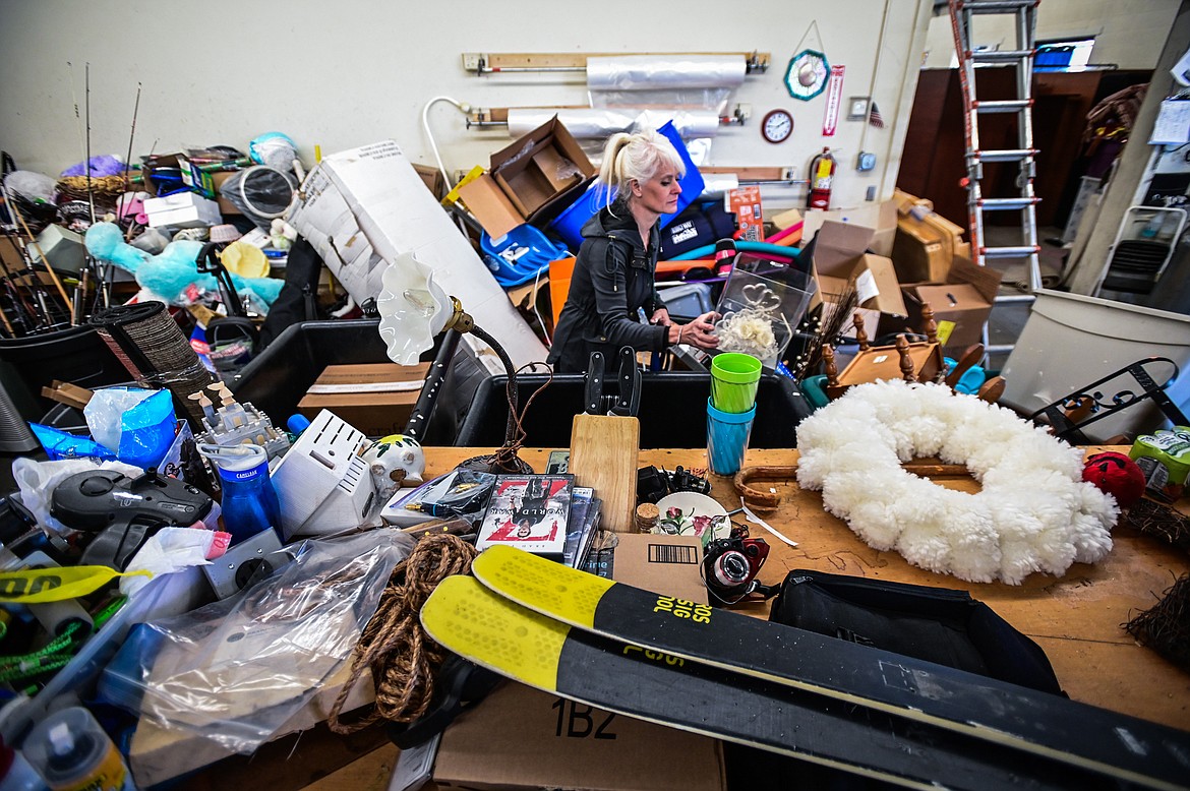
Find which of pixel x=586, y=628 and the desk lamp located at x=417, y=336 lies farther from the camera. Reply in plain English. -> Between pixel x=586, y=628 and the desk lamp located at x=417, y=336, the greater distance from the camera belongs to the desk lamp located at x=417, y=336.
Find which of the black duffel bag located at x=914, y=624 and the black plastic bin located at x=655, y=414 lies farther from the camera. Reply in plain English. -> Between the black duffel bag located at x=914, y=624 and the black plastic bin located at x=655, y=414, the greater distance from the camera belongs to the black plastic bin.
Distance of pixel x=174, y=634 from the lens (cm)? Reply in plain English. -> The distance from the camera to pixel x=174, y=634 is 78.2 centimeters.
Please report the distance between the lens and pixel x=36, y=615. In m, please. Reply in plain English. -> In camera coordinates, pixel x=36, y=615 has a depth of 0.736 meters.
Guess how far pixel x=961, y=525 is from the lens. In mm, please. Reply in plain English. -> The distance between the lens and pixel x=961, y=525 is 992 millimeters.
